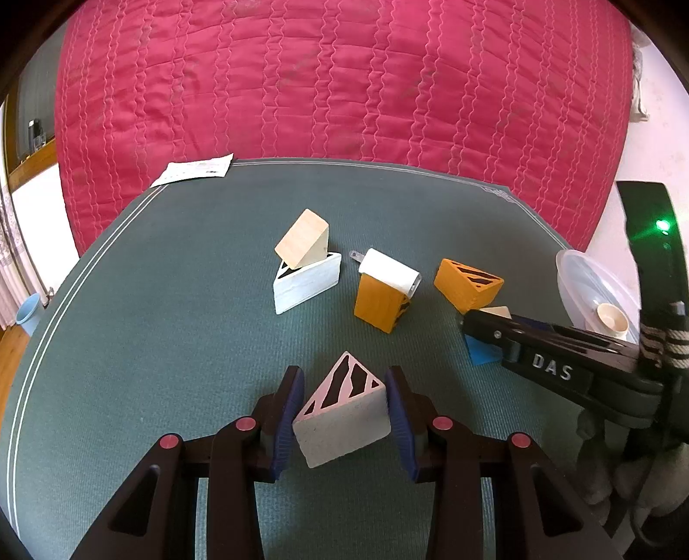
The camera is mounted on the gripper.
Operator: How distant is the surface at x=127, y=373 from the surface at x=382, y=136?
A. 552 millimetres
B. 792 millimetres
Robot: A
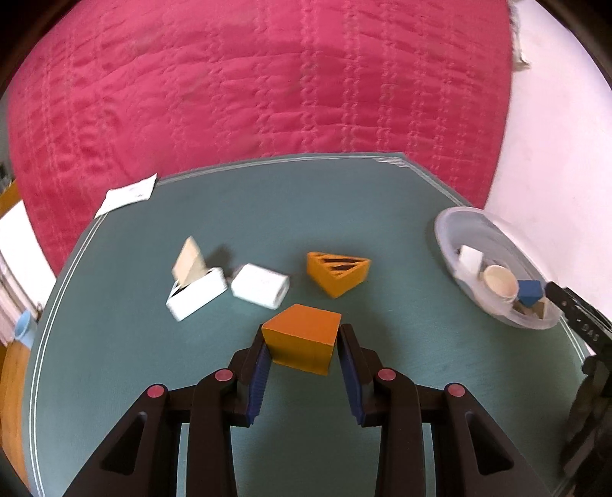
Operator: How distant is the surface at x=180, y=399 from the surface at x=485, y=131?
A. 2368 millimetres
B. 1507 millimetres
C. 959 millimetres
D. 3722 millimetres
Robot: C
